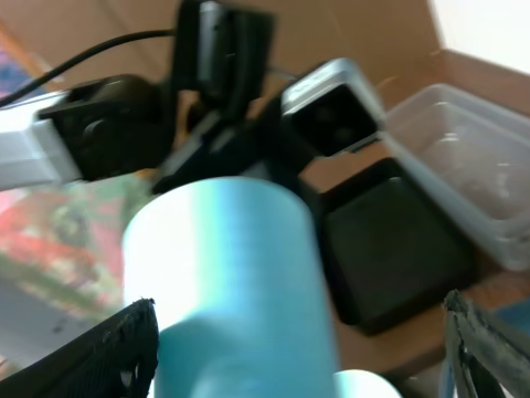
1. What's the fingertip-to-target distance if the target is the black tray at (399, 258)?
0.437 meters
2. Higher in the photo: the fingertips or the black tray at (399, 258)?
the black tray at (399, 258)
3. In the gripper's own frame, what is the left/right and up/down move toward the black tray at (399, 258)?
right: 0.146 meters, then down: 0.215 meters
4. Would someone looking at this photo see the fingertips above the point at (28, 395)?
yes
